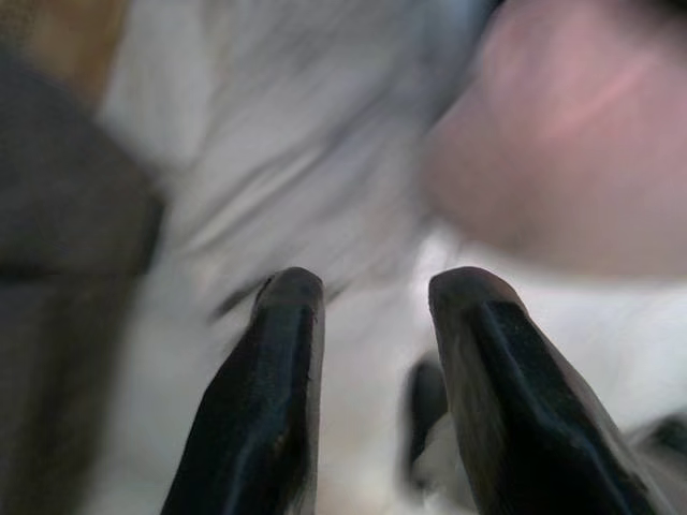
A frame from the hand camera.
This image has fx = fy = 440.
A straight line from the surface at (117, 405) to the surface at (367, 439) would be 41.3 cm long.
Seen from the camera, of the surface at (340, 219) and the surface at (473, 152) the further one is the surface at (340, 219).
The surface at (371, 104) lies at roughly 63.7 cm from the camera.
The surface at (117, 405) is farther from the camera than the surface at (367, 439) by 9.7 cm.
The 3D distance between the surface at (340, 219) and the surface at (215, 163) comes to 20.7 cm.
The camera sees the surface at (215, 163) at a depth of 65.2 cm.
distance from the surface at (473, 152) to the surface at (371, 104) is roughly 24.3 cm
